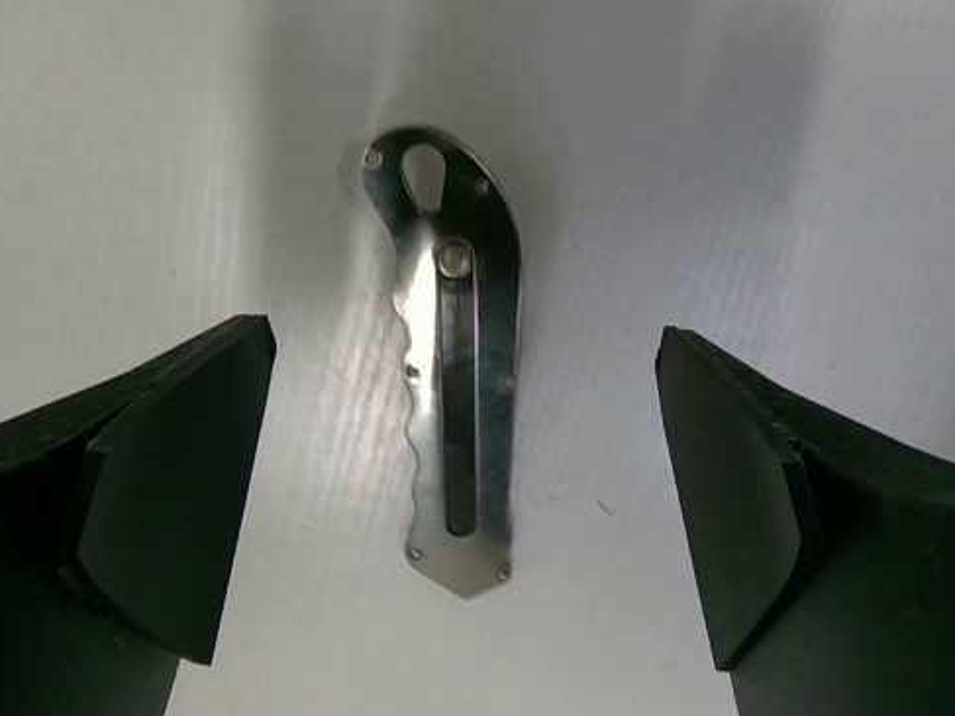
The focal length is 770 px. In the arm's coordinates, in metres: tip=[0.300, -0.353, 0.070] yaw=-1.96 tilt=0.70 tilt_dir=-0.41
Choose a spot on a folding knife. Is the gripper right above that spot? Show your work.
Folding knife: at (457, 387)
Going straight down, the gripper lands at: (464, 296)
Offset right in the picture ≈ -0.002 m
Offset up in the picture ≈ -0.025 m
Picture right, in the arm's axes = (cos(yaw), sin(yaw)) = (cos(-1.96), sin(-1.96)) = (-0.379, -0.925)
Picture up, in the arm's axes = (-sin(yaw), cos(yaw)) = (0.925, -0.379)
Move = offset right × picture right + offset up × picture up = -0.002 × (-0.379, -0.925) + (-0.025) × (0.925, -0.379) = (-0.022, 0.011) m
Target = tip + move = (0.300, -0.353) + (-0.022, 0.011) = (0.278, -0.342) m
Distance to move = √((-0.022)² + 0.011²) = 0.025 m
Lined up (within 0.02 m)? 0.025 ≥ 0.02, so no
